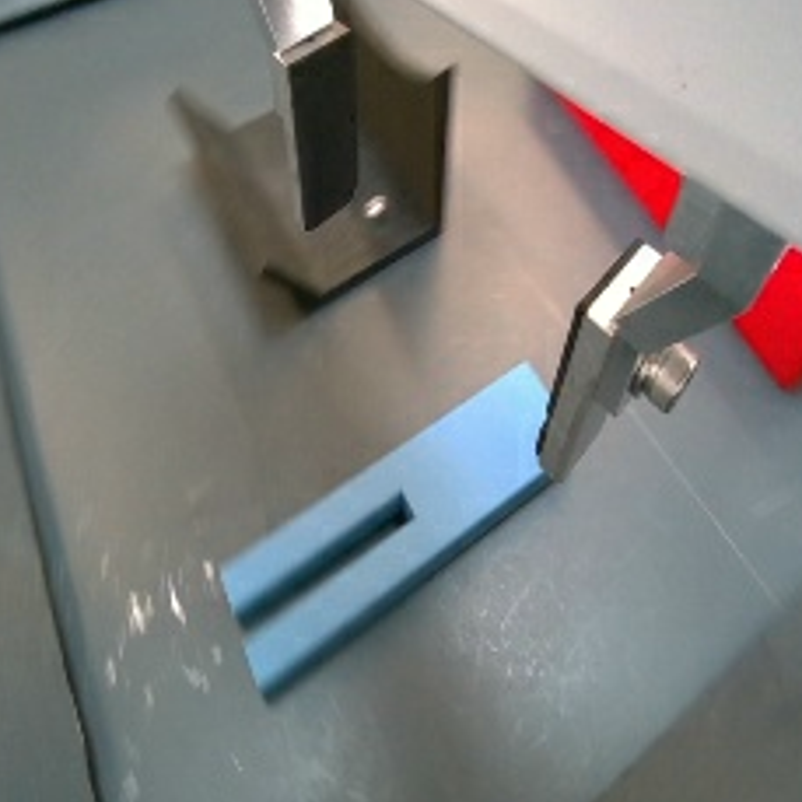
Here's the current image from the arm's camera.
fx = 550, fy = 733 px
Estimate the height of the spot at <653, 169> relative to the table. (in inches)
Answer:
The spot at <653, 169> is 0.7 inches above the table.
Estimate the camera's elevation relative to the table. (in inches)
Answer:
The lens's height over the table is 8.6 inches.
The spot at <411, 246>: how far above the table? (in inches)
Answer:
Measured up from the table, the spot at <411, 246> is at 0.0 inches.
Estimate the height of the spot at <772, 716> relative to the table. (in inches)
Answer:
Measured up from the table, the spot at <772, 716> is at 1.0 inches.
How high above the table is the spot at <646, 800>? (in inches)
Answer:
Measured up from the table, the spot at <646, 800> is at 0.7 inches.
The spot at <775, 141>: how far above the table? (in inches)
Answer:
Relative to the table, the height of the spot at <775, 141> is 7.2 inches.
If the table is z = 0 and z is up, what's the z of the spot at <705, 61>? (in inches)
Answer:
Measured up from the table, the spot at <705, 61> is at 7.3 inches.
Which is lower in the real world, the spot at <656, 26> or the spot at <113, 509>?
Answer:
The one that's lower is the spot at <113, 509>.
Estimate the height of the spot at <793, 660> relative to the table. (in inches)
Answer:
The spot at <793, 660> is 0.7 inches above the table.
